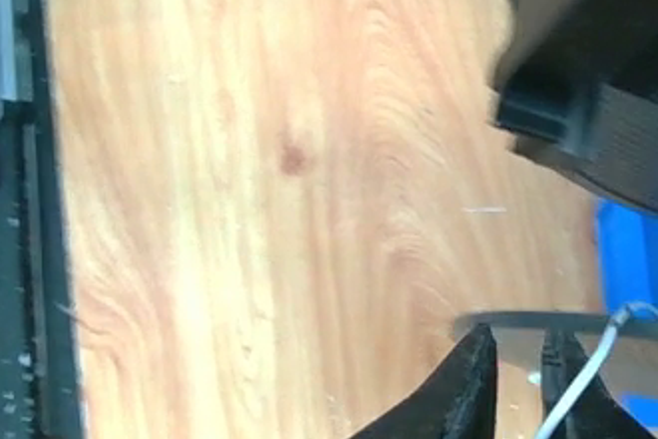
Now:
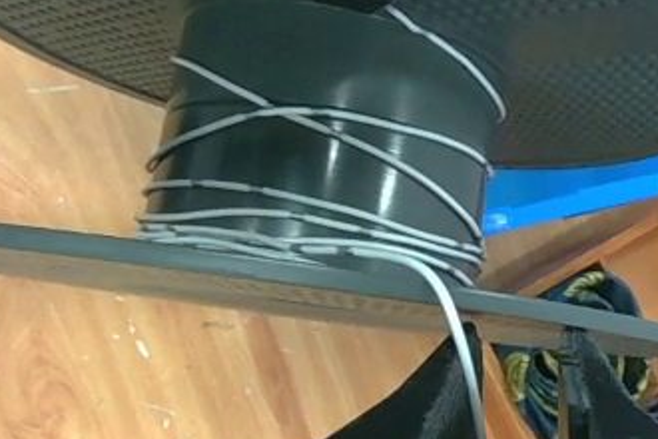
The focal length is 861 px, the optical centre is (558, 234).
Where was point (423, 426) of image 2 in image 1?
on the gripper
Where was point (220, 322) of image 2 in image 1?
out of view
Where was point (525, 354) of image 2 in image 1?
out of view
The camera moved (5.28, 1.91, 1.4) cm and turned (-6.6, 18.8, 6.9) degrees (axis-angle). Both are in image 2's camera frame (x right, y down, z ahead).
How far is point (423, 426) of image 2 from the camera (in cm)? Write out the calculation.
In image 1: it moves with the camera, so can't triangulate
Estimated depth ≈ 9.7 cm
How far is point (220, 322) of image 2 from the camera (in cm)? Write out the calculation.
In image 1: out of view, so can't triangulate
Estimated depth ≈ 43.4 cm
